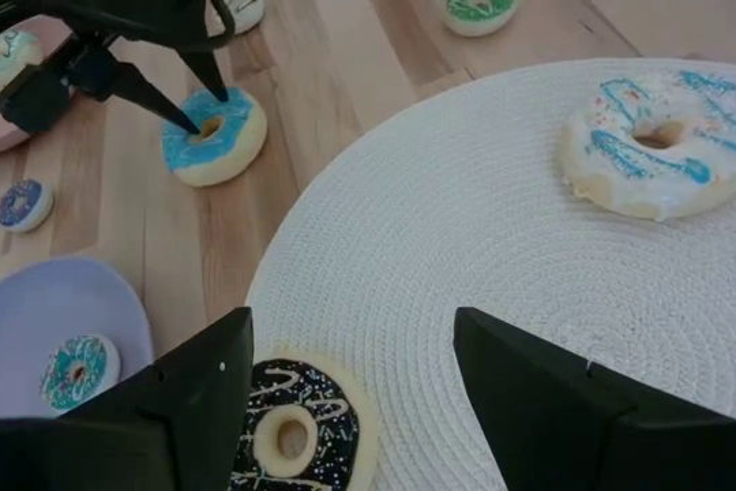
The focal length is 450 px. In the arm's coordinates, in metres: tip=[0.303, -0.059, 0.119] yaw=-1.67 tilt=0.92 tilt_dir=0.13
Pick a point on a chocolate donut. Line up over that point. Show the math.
Chocolate donut: pixel (293, 435)
Spot straight below the gripper: (410, 418)
Error right in the image: about -0.052 m
Error up in the image: about -0.008 m
Image right, in the arm's axes = (cos(yaw), sin(yaw)) = (cos(-1.67), sin(-1.67)) = (-0.099, -0.995)
Image up, in the arm's axes = (-sin(yaw), cos(yaw)) = (0.995, -0.099)
Move = error right * image right + error up * image up = -0.052 * (-0.099, -0.995) + (-0.008) * (0.995, -0.099) = (-0.003, 0.053) m
New position = tip + move = (0.303, -0.059) + (-0.003, 0.053) = (0.300, -0.006) m
Length of the move = sqrt((-0.003)^2 + 0.053^2) = 0.053 m
Lined up already (within 0.02 m)? 0.053 >= 0.02, so no
